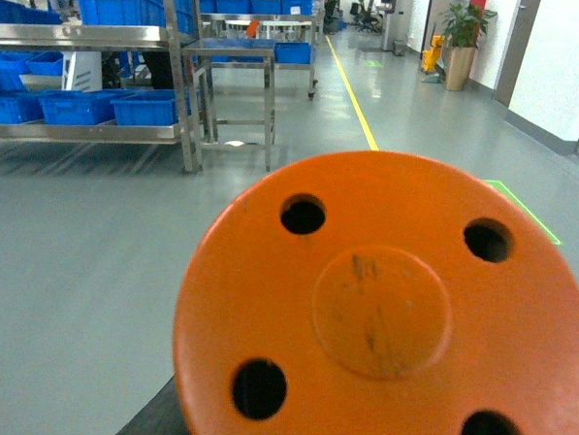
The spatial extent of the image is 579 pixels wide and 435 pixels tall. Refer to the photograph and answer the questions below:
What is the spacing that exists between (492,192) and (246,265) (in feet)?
0.186

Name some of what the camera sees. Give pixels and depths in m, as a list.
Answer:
- orange cap [378,313]: 0.070 m

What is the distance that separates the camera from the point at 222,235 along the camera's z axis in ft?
0.264

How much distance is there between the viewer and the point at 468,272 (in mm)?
74

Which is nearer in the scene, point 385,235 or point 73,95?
point 385,235

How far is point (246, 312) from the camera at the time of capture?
74 mm

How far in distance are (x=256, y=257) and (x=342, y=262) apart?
0.017 meters

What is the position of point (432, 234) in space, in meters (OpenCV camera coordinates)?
(0.029, 0.003, 0.078)

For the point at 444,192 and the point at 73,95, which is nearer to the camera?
the point at 444,192

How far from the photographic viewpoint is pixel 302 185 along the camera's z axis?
3.37 inches

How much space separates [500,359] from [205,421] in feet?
0.170

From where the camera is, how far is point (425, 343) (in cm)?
6.7

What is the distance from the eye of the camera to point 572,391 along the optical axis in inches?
2.47

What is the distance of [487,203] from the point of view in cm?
8.1

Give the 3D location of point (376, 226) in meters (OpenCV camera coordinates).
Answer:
(0.018, 0.002, 0.080)

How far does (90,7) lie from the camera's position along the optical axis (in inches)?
80.34

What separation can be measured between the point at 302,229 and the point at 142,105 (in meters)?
2.501
